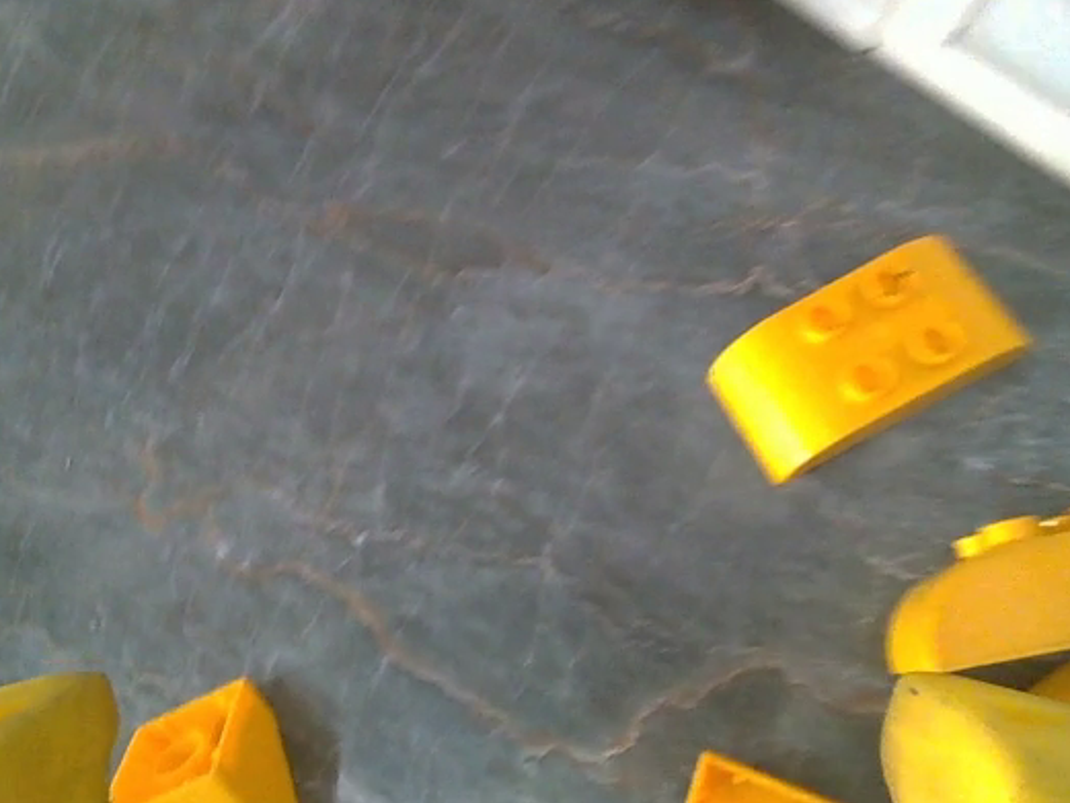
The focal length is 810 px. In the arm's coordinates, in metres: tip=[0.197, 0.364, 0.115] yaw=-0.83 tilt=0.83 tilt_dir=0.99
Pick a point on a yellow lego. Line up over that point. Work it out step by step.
Yellow lego: pixel (882, 343)
Going straight down, the gripper lands at: (612, 706)
Error right in the image ≈ 0.065 m
Error up in the image ≈ 0.074 m
Image right, in the arm's axes = (cos(yaw), sin(yaw)) = (cos(-0.83), sin(-0.83)) = (0.675, -0.738)
Image up, in the arm's axes = (-sin(yaw), cos(yaw)) = (0.738, 0.675)
Move = error right × image right + error up × image up = 0.065 × (0.675, -0.738) + 0.074 × (0.738, 0.675) = (0.098, 0.002) m
Goal = tip + move = (0.197, 0.364) + (0.098, 0.002) = (0.295, 0.366) m
Distance to move = √(0.098² + 0.002²) = 0.098 m
Lined up before the move (within 0.02 m)? 0.098 ≥ 0.02, so no
